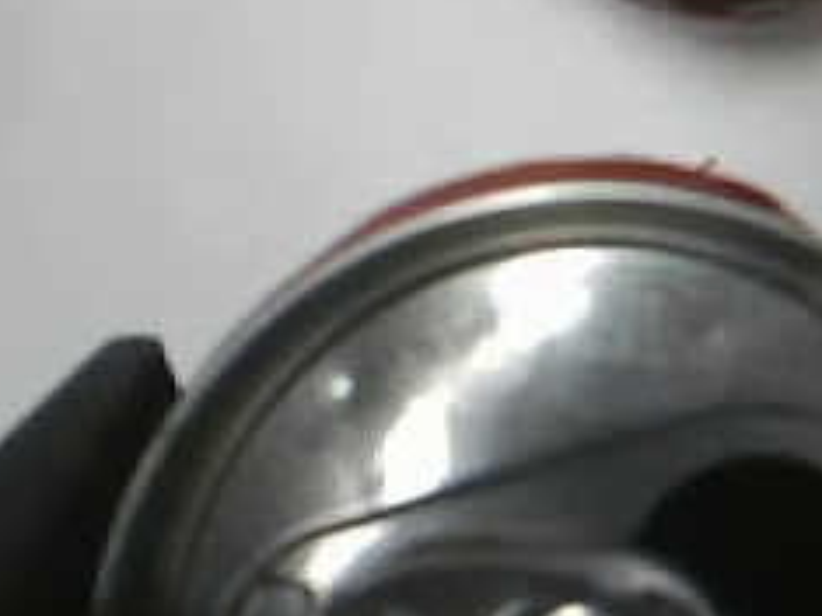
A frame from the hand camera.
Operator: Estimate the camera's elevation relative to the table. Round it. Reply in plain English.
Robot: The camera is at 24 cm.
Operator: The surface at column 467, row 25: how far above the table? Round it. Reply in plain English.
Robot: Its height is 0 cm.
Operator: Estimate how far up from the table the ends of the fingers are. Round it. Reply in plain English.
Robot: The tips are 12 cm up.
